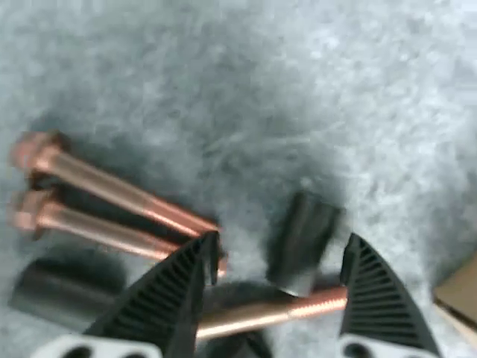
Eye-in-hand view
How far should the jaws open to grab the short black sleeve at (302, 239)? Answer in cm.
1.7 cm

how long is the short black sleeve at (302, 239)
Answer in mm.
33 mm

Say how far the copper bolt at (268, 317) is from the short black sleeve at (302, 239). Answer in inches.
1.2 in

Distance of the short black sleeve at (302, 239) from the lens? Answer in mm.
108 mm

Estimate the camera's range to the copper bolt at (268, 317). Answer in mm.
114 mm

